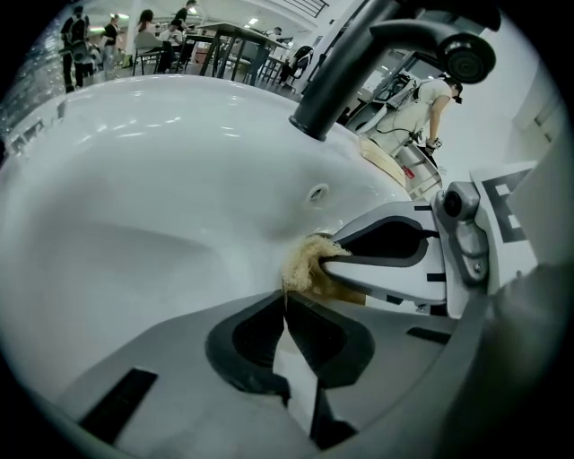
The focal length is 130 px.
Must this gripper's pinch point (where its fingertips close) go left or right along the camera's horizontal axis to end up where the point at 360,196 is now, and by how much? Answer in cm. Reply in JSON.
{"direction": "right", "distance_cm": 10.0}

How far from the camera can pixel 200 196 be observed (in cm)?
9.6

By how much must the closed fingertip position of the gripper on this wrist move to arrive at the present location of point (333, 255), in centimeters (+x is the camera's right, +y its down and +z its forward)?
(3.4, -2.8, 0.7)

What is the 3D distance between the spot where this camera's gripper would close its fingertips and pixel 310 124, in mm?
157

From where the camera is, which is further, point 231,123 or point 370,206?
point 370,206

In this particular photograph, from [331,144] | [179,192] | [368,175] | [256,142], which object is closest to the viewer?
[179,192]

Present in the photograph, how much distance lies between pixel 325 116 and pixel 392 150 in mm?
1328

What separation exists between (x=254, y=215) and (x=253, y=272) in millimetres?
48

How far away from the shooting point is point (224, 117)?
0.082m

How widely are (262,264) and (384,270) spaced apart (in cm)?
9.8

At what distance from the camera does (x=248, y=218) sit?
11.2 cm

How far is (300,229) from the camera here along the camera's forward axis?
0.142 metres

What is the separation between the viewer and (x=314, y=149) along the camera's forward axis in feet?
0.412

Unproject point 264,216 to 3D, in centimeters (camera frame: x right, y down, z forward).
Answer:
(-2.0, -1.0, 11.9)

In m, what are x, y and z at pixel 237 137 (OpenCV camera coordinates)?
(-0.036, -0.066, 0.085)

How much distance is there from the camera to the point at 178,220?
0.252ft

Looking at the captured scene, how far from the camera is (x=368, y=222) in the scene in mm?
115

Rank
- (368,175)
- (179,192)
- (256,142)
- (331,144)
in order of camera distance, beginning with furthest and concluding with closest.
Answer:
(368,175) → (331,144) → (256,142) → (179,192)

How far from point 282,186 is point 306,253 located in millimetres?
65

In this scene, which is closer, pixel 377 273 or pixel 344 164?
pixel 377 273

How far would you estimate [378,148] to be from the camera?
202mm

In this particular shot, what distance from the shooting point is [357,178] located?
17.0cm

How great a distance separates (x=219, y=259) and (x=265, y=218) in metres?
0.052

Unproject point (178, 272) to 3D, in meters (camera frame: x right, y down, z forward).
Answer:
(-0.072, 0.030, 0.075)

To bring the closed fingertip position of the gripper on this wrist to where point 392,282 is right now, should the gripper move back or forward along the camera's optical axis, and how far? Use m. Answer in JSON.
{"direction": "back", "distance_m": 0.034}

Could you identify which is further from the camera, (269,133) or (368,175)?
(368,175)

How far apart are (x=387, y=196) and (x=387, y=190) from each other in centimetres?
1.8
